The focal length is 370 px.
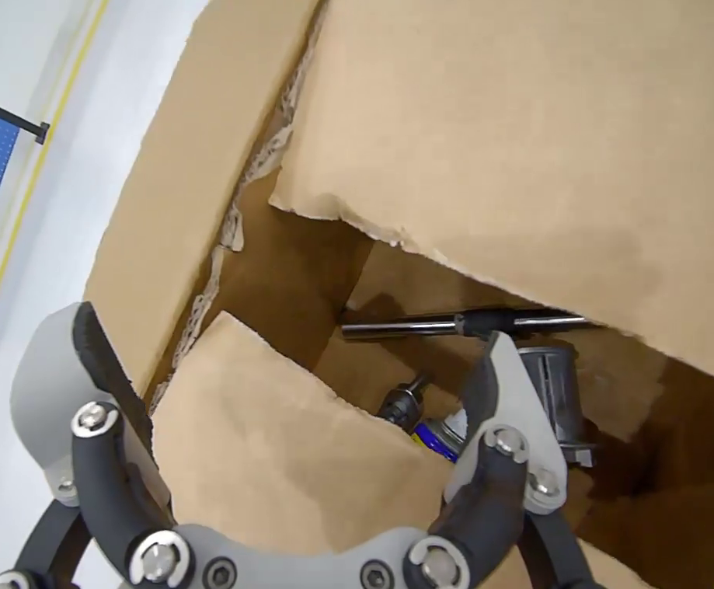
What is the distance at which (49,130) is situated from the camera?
194.7cm

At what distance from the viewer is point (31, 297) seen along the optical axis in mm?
1731

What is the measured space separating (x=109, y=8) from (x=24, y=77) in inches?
24.57

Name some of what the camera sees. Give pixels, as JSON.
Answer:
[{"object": "can", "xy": [437, 438]}, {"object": "chromed rod", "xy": [416, 323]}]

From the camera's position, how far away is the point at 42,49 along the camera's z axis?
5.994 feet

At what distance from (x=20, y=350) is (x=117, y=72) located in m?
1.566

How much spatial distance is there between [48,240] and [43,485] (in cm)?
125.6

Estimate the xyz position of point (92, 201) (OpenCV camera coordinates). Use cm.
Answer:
(-128.4, -46.4, 164.0)

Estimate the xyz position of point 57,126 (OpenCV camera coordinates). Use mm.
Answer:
(-1720, -996, 1908)

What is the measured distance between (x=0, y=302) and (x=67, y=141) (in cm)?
105.3

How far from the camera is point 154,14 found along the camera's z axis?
66.92 inches

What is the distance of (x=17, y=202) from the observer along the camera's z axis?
6.446ft

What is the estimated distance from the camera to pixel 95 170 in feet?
5.502

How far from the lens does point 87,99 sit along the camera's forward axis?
5.983 ft

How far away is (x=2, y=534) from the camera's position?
1.509 m
